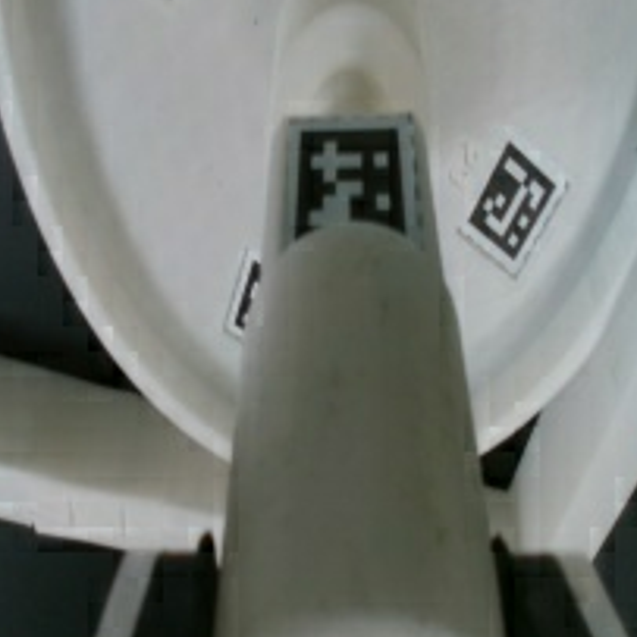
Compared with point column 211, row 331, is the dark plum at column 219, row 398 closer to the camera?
I don't see a dark plum.
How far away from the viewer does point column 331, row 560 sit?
2.5 inches
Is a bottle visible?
No
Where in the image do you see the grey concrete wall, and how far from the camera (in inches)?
There isn't a grey concrete wall in this view.
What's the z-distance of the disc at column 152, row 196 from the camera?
6.6 inches
